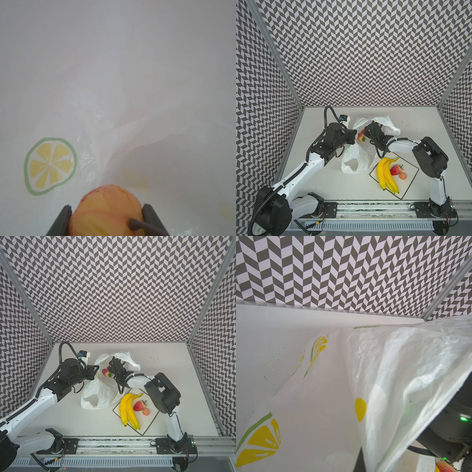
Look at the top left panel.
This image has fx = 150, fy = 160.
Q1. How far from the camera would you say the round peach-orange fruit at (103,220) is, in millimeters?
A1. 72 millimeters

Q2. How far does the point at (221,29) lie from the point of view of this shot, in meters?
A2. 0.175 meters

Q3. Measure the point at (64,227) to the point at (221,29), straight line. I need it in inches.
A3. 8.5 inches

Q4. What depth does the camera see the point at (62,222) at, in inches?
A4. 2.9 inches

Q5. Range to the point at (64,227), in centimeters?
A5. 7.1 centimeters

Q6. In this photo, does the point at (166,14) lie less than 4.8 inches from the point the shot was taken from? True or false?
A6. false

